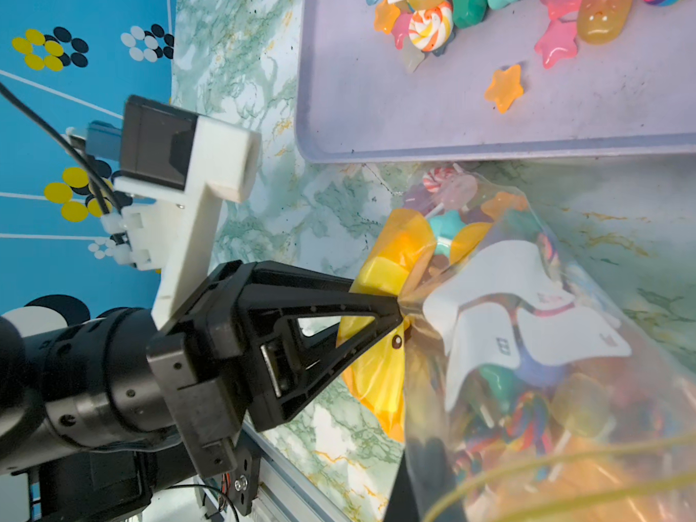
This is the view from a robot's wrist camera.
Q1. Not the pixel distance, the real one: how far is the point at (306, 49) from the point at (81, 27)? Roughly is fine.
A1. roughly 442 millimetres

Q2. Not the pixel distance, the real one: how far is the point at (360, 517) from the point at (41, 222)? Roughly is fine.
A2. roughly 582 millimetres

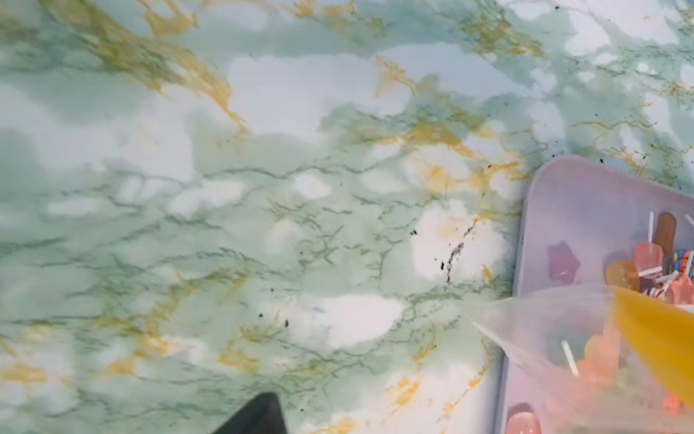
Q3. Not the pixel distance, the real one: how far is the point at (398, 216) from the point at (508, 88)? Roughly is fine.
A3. roughly 110 millimetres

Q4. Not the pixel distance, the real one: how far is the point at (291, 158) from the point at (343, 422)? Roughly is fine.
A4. roughly 123 millimetres

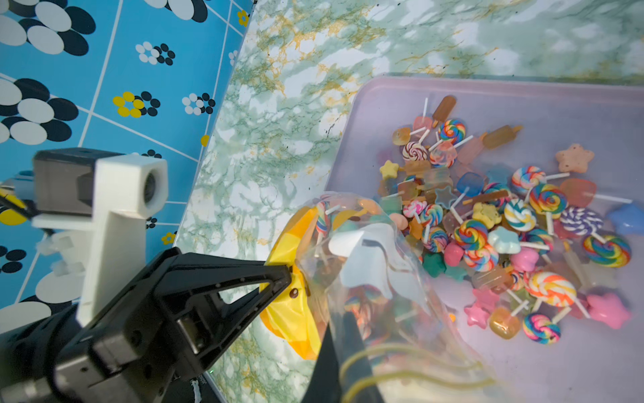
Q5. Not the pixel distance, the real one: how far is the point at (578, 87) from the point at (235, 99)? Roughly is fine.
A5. roughly 531 millimetres

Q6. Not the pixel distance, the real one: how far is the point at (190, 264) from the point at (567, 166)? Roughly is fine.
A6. roughly 312 millimetres

